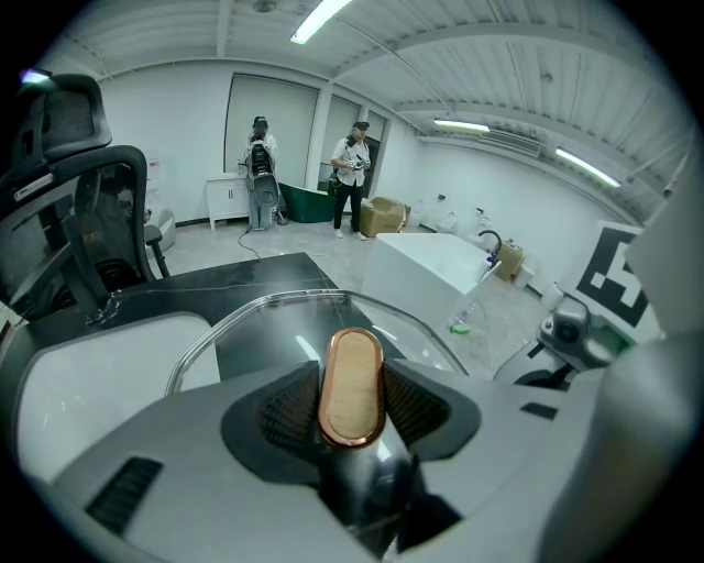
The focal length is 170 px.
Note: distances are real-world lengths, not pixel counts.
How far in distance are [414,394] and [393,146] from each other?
4.701 m

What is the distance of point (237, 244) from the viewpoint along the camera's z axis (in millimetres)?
1791

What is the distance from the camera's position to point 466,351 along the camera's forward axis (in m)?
1.116

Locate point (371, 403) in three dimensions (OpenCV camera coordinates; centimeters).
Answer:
(1.4, 8.3, 9.7)

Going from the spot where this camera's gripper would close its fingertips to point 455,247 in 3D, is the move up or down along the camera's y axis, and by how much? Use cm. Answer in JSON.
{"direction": "up", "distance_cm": 34.4}

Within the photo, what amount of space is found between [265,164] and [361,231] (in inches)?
70.06

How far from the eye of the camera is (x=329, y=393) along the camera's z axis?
0.098 metres

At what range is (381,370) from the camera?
109 millimetres

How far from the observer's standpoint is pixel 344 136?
2.818 metres

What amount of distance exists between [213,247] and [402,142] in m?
4.536

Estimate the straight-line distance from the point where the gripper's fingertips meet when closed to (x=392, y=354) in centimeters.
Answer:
9.4

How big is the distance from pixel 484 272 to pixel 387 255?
2.056 feet

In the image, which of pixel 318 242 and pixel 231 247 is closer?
pixel 231 247

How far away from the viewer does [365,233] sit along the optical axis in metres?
2.752

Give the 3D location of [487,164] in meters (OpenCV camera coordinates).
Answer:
(3.121, -2.653, 2.674)

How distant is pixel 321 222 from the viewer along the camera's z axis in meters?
3.004

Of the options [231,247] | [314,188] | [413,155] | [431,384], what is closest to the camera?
[431,384]

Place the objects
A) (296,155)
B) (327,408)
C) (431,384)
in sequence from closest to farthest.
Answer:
1. (431,384)
2. (327,408)
3. (296,155)

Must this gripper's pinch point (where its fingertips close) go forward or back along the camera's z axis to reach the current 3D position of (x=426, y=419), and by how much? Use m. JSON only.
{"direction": "back", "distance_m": 0.046}

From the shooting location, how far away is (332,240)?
2.385 m

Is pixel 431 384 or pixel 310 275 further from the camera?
pixel 310 275

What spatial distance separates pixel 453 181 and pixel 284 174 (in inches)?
153.86

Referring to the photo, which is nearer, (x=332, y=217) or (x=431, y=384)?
(x=431, y=384)

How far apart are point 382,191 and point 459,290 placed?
389.0 cm

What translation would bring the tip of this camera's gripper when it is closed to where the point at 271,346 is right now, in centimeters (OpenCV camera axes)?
(-9.3, 1.8, 5.0)

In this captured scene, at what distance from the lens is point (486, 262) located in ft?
2.653

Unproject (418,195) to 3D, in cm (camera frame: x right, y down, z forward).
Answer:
(190.1, -240.5, 419.2)
